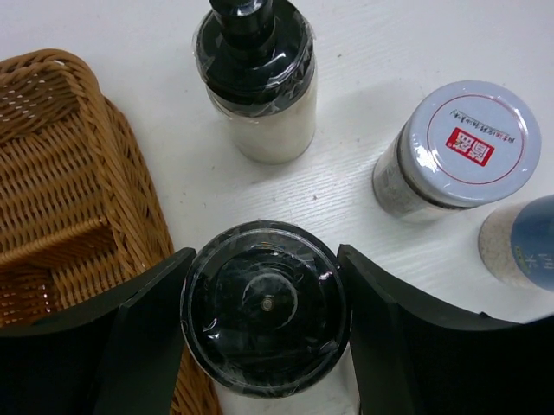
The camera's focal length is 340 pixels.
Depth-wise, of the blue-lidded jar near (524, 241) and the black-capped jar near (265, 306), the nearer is the black-capped jar.
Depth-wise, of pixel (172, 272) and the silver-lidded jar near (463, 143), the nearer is pixel (172, 272).
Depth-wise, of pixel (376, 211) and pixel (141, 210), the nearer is pixel (141, 210).
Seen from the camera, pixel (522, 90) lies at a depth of 25.8 centimetres.
